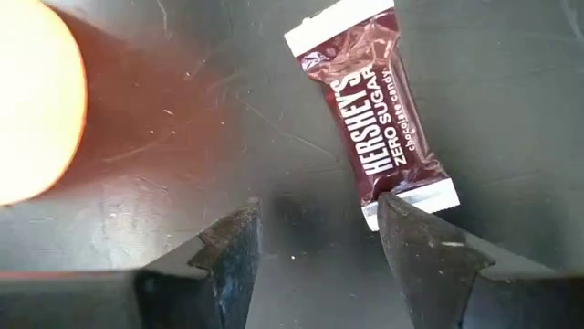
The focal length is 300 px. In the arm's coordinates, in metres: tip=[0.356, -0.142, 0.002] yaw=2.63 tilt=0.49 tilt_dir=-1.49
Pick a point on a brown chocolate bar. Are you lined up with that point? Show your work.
Brown chocolate bar: pixel (343, 41)
Spot straight below the gripper: (322, 211)
Offset right in the picture ≈ 0.009 m
Offset up in the picture ≈ 0.062 m
Picture right, in the arm's axes = (cos(yaw), sin(yaw)) = (cos(2.63), sin(2.63)) = (-0.872, 0.490)
Picture up, in the arm's axes = (-sin(yaw), cos(yaw)) = (-0.490, -0.872)
Move = offset right · picture right + offset up · picture up = 0.009 · (-0.872, 0.490) + 0.062 · (-0.490, -0.872) = (-0.038, -0.050) m
Target = tip + move = (0.356, -0.142) + (-0.038, -0.050) = (0.318, -0.192) m
Distance to move = √((-0.038)² + (-0.050)²) = 0.063 m
Lined up (within 0.02 m)? 0.063 ≥ 0.02, so no
